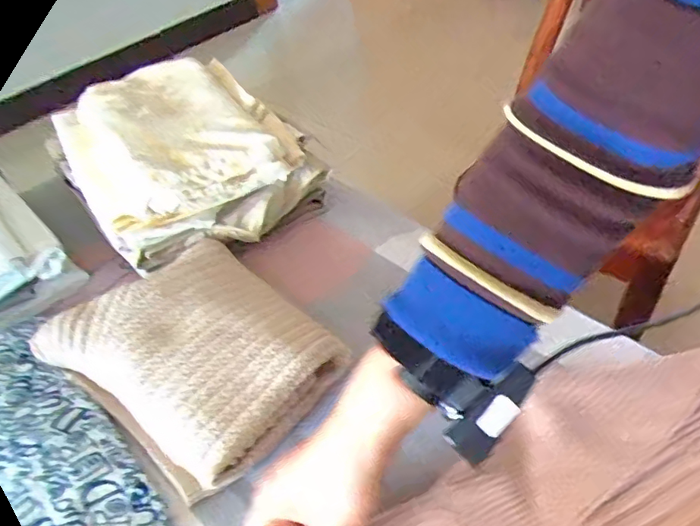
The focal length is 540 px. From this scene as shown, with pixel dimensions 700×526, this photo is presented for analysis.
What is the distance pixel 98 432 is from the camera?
46.0cm

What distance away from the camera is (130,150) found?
22.01 inches

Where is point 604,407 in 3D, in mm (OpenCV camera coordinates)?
(207, 118, 443)

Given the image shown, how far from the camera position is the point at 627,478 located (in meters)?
0.411

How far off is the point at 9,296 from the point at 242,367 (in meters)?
0.267

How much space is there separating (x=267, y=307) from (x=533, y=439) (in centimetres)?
25.4

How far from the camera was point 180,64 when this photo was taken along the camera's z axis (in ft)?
2.282

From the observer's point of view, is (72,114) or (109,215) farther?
(72,114)

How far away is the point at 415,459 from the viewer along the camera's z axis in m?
0.405

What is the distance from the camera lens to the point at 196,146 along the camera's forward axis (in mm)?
571

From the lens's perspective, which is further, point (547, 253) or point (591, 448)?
point (591, 448)

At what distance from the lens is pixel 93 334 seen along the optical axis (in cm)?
49.1

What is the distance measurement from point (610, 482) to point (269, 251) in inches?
15.21

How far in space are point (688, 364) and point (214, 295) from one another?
433 millimetres

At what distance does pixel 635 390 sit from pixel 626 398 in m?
0.013

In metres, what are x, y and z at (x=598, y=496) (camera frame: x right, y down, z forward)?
(0.184, 0.173, 0.403)

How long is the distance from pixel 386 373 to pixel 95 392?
0.293m

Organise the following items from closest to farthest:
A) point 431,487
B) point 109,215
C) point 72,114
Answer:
point 431,487
point 109,215
point 72,114

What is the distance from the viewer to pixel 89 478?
0.427 meters

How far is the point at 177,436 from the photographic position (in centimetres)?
41.9

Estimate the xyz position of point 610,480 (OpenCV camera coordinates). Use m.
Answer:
(0.197, 0.163, 0.410)

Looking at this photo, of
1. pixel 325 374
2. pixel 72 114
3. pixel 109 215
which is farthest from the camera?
pixel 72 114
